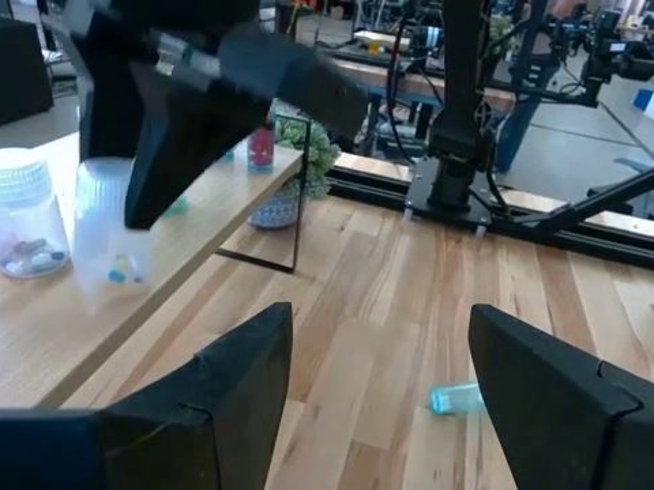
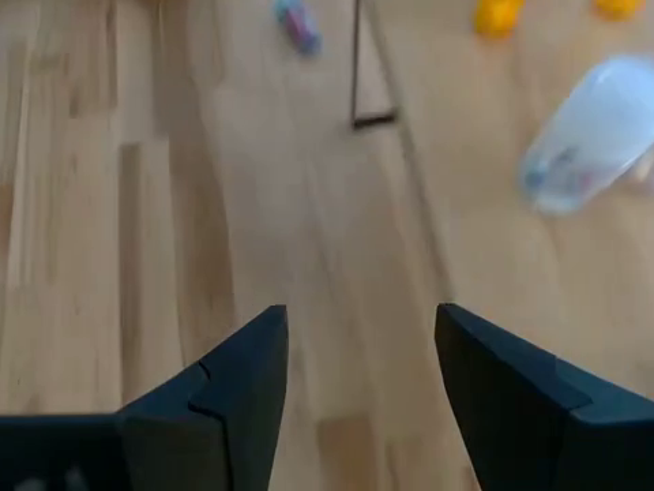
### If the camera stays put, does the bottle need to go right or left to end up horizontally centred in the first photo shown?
Right.

